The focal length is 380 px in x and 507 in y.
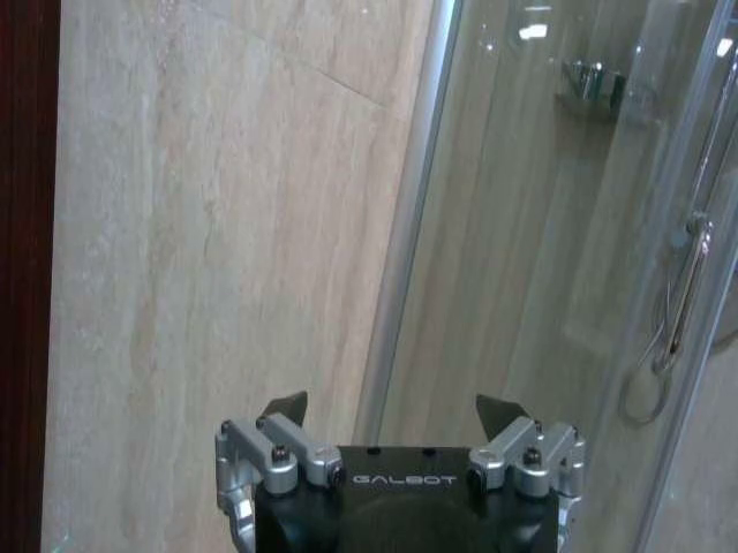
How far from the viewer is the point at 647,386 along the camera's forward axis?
0.486 metres

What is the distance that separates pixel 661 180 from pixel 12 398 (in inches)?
28.96

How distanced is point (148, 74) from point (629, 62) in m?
0.589

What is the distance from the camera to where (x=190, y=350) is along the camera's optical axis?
0.473 metres

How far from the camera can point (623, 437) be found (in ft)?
1.640

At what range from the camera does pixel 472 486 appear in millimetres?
124

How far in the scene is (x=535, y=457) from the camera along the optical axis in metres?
0.125

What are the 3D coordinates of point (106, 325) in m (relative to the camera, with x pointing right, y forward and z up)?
(-0.289, 0.402, -0.036)

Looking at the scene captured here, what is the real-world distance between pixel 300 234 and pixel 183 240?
0.161m

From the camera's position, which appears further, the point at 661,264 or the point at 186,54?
the point at 661,264

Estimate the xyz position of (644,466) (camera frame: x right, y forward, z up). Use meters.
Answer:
(0.355, 0.492, -0.183)

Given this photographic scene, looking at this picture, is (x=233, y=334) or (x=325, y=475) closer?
(x=325, y=475)

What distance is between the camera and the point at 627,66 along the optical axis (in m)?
0.504

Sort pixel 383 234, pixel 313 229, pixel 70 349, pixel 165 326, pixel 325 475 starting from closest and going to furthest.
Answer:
pixel 325 475, pixel 70 349, pixel 165 326, pixel 313 229, pixel 383 234

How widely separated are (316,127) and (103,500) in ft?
1.441

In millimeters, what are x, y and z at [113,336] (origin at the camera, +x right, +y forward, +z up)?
(-286, 408, -46)

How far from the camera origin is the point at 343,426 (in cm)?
71.4

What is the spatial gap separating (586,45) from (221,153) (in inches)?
20.23

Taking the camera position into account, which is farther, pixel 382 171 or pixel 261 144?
pixel 382 171

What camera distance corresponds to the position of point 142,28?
36.4cm

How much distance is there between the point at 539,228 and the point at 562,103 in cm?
14.1

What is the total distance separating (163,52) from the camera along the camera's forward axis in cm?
38.1

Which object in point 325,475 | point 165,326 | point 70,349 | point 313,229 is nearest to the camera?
point 325,475
